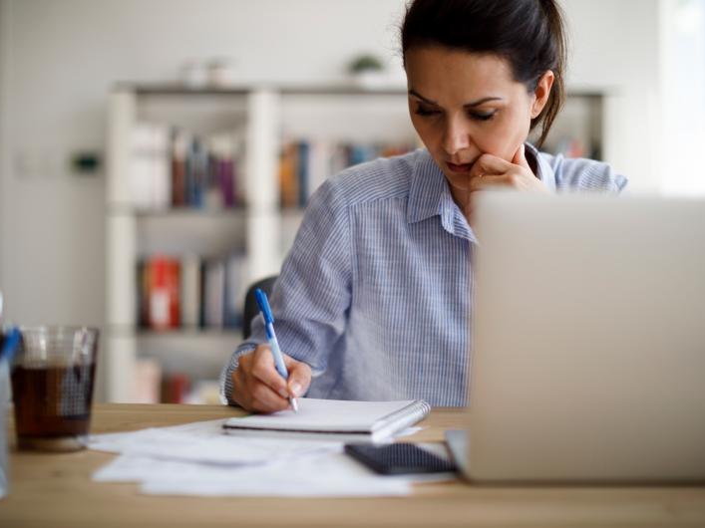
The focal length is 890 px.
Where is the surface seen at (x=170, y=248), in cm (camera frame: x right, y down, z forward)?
(-89, -8, 434)

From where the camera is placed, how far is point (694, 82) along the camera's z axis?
3.88 m

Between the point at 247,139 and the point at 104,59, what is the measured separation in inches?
36.3

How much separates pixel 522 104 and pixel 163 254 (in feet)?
10.2

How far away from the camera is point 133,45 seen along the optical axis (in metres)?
4.35

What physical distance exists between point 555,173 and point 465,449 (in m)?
0.93

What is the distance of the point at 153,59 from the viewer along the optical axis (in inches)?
171

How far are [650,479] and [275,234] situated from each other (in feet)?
11.5

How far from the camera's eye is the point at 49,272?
4.34 m

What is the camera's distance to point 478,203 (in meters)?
0.76

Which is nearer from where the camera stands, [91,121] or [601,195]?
[601,195]

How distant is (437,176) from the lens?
1.59m

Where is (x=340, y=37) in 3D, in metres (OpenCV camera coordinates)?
(-0.06, -1.11, 4.34)

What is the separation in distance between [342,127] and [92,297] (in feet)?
4.85

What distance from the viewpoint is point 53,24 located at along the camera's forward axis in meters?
4.34

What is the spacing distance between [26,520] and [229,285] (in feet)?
11.2

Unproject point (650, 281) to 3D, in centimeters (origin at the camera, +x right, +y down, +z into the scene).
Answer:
(25, 1, 76)

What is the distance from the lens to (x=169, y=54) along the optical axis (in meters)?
4.35

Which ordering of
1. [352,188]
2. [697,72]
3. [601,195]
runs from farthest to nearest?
1. [697,72]
2. [352,188]
3. [601,195]

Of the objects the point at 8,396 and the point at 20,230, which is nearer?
the point at 8,396

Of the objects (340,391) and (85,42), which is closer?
(340,391)

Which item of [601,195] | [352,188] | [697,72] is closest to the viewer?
[601,195]

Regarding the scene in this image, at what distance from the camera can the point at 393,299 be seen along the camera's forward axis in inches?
60.8
